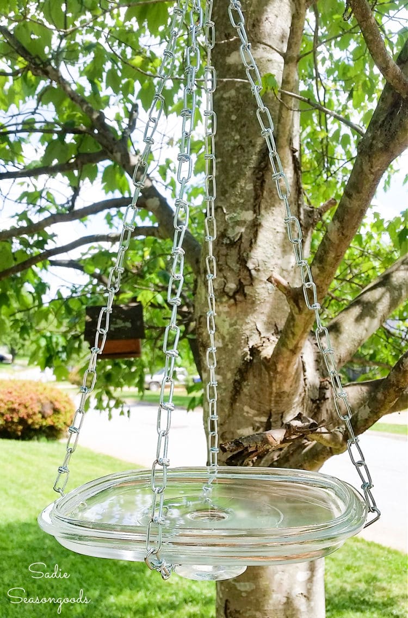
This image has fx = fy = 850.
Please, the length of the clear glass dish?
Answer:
~230 millimeters
